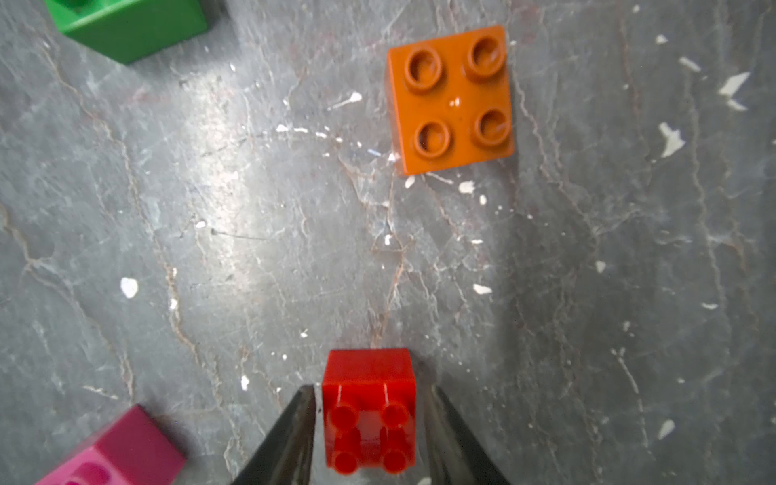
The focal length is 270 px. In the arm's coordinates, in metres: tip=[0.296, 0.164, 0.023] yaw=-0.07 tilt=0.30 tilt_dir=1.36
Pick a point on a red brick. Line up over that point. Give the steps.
Red brick: pixel (369, 402)
Going straight down, the gripper lands at: (375, 398)
Offset right in the image ≈ -0.002 m
Offset up in the image ≈ 0.003 m
Image right, in the arm's axes = (cos(yaw), sin(yaw)) = (cos(-0.07), sin(-0.07)) = (0.998, -0.070)
Image up, in the arm's axes = (-sin(yaw), cos(yaw)) = (0.070, 0.998)
Move = offset right × image right + offset up × image up = -0.002 × (0.998, -0.070) + 0.003 × (0.070, 0.998) = (-0.002, 0.003) m
Target = tip + move = (0.296, 0.164) + (-0.002, 0.003) = (0.294, 0.167) m
Length of the move = √((-0.002)² + 0.003²) = 0.004 m
Lined up before moving (within 0.02 m)? 0.004 < 0.02, so yes
